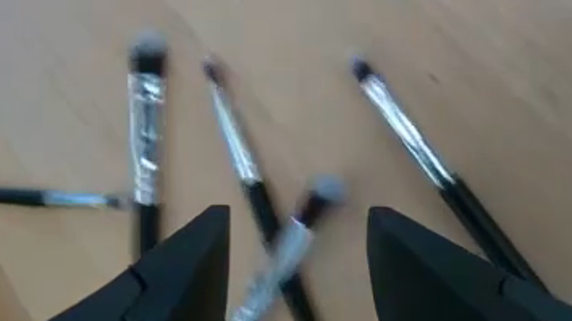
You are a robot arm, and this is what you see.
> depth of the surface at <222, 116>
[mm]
154 millimetres.
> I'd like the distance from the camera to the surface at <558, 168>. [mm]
118 millimetres.
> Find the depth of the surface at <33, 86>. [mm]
193 millimetres.
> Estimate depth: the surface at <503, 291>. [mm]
72 millimetres.
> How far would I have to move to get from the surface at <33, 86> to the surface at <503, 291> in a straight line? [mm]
181 millimetres.
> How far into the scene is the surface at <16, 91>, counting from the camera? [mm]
198 millimetres.
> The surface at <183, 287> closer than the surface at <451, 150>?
Yes.
